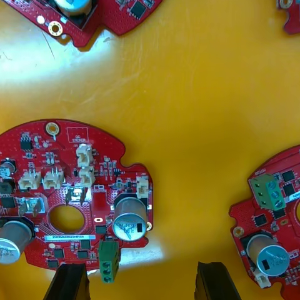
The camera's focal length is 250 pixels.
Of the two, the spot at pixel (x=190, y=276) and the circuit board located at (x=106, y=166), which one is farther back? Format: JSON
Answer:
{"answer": "spot at pixel (x=190, y=276)"}
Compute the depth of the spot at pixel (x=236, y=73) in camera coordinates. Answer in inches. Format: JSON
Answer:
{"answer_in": 5.0}
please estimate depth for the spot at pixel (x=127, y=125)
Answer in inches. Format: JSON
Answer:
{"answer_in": 5.0}
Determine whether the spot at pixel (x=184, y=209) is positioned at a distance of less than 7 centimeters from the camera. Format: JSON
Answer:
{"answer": false}
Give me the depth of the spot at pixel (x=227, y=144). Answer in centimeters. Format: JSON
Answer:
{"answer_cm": 13.3}
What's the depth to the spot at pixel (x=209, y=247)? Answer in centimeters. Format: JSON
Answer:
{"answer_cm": 14.4}
